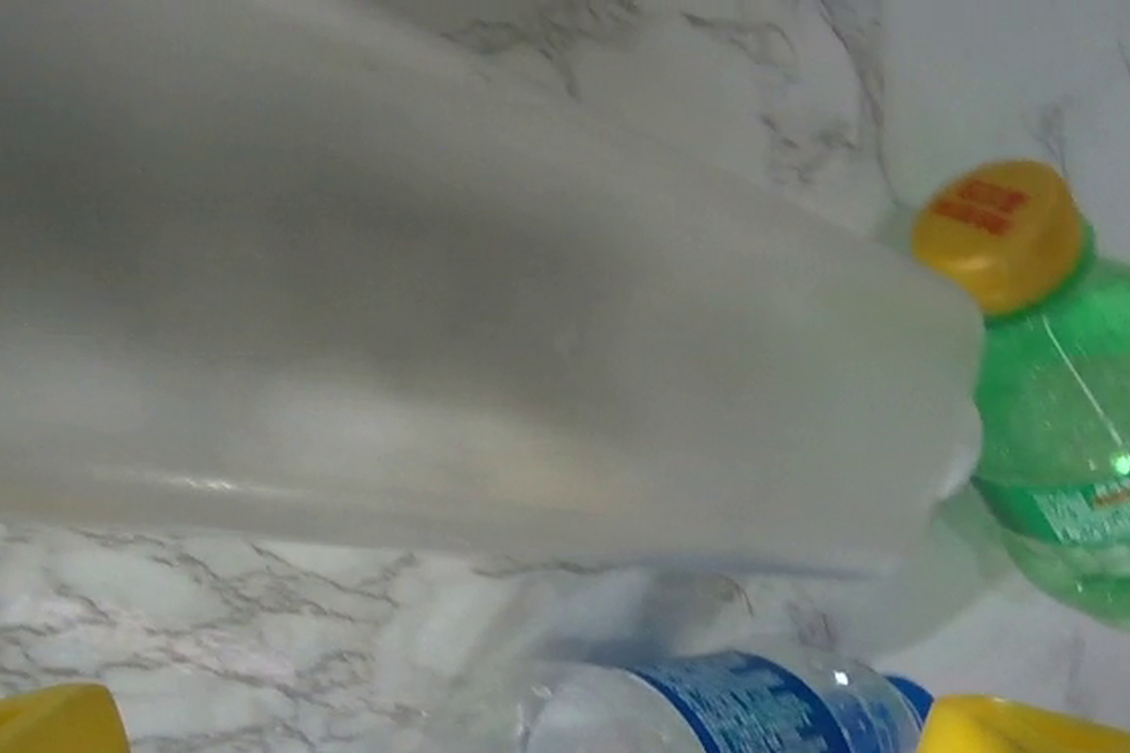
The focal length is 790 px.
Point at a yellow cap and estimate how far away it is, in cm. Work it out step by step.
Position in the image: (1003, 233)
Endpoints: (954, 183), (1057, 285)
Span in pixels = √((1057 − 954)² + (285 − 183)²) = 145 px
Actual span ≈ 3.0 cm
Depth = focal length × actual span / span in pixels = 790 × 3.0 / 145 = 16.3 cm
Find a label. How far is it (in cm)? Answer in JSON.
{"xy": [779, 751], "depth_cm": 14.9}
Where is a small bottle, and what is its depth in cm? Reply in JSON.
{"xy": [1066, 475], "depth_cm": 18.2}
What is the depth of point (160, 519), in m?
0.12
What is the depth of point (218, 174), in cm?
11.5
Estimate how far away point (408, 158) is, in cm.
12.9
